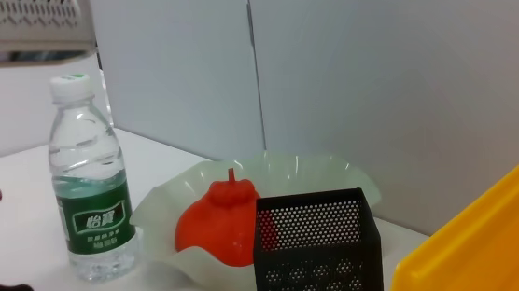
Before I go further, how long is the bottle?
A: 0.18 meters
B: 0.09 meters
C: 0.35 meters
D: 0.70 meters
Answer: A
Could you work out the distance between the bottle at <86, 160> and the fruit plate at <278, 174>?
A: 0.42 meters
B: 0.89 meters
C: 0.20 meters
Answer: C
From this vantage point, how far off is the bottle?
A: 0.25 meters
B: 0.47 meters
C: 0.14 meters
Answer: B
